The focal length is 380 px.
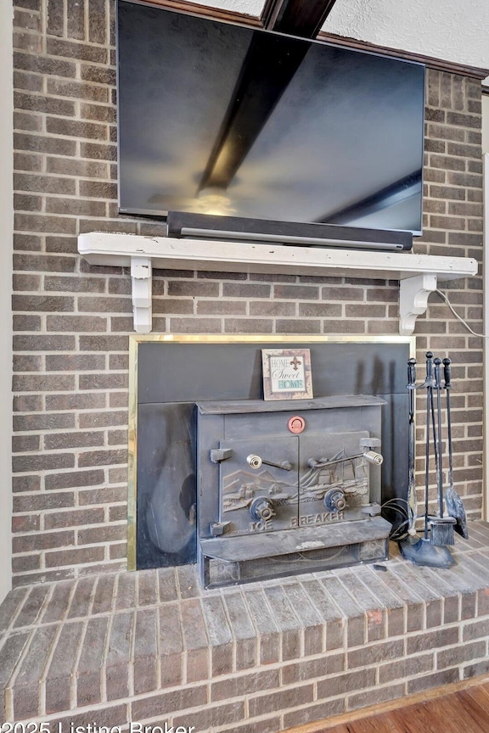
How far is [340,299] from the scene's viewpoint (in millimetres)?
1644

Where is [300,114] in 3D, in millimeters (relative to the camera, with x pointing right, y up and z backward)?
(223, 994, -1459)

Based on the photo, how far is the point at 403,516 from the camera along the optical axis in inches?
66.7

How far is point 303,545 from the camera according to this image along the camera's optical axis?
136 centimetres

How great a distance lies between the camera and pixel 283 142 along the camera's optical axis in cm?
144

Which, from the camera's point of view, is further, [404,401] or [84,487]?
[404,401]

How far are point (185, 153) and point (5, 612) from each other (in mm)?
1670

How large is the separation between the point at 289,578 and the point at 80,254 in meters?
1.41

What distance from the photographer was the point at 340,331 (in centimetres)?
164

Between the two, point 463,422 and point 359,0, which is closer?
point 359,0

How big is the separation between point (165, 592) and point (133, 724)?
33 cm

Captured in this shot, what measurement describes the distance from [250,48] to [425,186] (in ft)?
3.14

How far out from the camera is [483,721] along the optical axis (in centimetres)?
120

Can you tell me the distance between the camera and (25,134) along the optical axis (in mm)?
1349

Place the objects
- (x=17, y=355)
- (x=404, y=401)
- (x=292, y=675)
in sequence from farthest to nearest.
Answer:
(x=404, y=401) → (x=17, y=355) → (x=292, y=675)

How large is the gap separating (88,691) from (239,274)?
140 cm

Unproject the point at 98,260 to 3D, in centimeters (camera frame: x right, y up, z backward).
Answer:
(-51, 37, -132)

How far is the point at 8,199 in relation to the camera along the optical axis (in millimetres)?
1355

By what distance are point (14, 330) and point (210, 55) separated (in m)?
1.24

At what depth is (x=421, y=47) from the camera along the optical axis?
1614 mm

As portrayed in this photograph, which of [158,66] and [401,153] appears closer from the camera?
[158,66]

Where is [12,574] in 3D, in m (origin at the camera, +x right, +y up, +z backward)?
(-0.83, -0.74, -1.37)

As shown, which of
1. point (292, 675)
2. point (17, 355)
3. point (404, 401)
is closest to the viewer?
point (292, 675)
